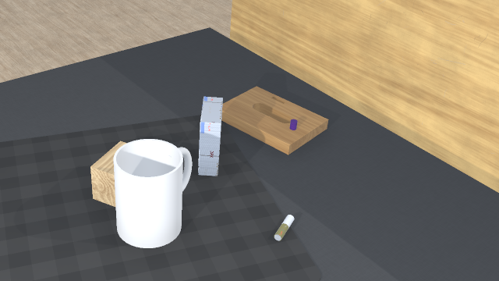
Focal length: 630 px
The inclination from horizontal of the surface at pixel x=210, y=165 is 90°.
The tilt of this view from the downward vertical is 57°.
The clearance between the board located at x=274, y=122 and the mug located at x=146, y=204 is 0.183 m.
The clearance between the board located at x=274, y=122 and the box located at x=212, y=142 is 0.062 m.
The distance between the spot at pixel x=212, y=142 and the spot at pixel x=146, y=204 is 0.169 m.
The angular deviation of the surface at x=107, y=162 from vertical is 90°.
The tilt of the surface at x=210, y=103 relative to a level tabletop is 0°.
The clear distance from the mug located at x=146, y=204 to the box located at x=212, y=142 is 0.052 m.
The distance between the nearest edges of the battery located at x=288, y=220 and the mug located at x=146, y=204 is 0.118 m.
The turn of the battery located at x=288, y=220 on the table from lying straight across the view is 65°.
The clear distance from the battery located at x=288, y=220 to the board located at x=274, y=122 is 0.151 m.
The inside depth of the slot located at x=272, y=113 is 0.016 m.
